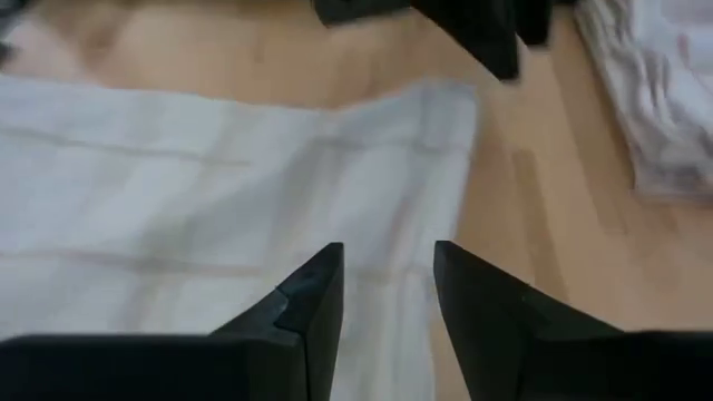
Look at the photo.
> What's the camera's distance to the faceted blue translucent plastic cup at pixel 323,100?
not in view
> I'm aiming for the cloth at pixel 167,189: left or right from here?
left
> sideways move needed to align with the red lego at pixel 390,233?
not in this picture
